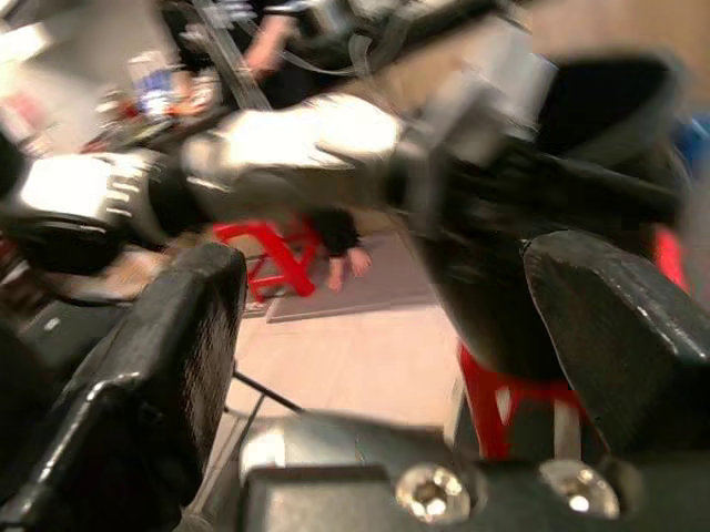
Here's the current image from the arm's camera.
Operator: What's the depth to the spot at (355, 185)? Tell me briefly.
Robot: About 0.241 meters.
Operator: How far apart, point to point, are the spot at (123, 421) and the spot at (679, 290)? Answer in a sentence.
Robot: My estimate is 0.086 meters.
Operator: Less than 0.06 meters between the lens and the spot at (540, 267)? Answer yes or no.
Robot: no
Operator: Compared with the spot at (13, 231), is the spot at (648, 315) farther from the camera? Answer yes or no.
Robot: no
